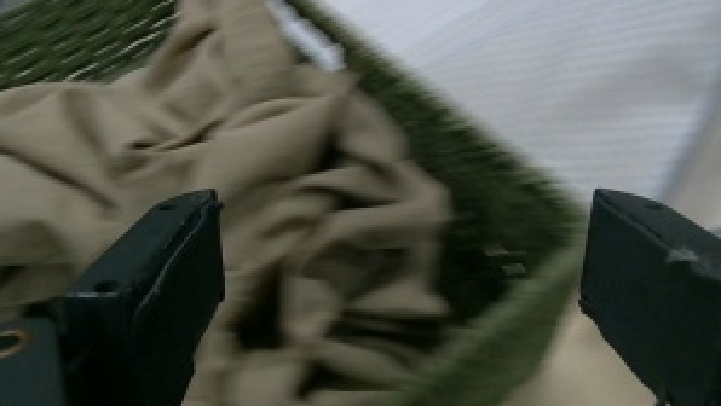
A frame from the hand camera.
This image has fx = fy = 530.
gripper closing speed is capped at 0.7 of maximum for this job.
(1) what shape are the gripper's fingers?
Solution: They're chunky and block-like with fairly straight edges.
(2) Depth of the green woven basket seen at 456,184 from the viewer in centimeters?
Solution: 23.3 cm.
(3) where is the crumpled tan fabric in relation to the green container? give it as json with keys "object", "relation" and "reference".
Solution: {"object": "crumpled tan fabric", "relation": "in", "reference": "green container"}
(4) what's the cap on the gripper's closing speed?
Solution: 0.7 of maximum
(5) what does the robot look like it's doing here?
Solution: It seems to be handling some crumpled laundry, either picking it up or putting it down.
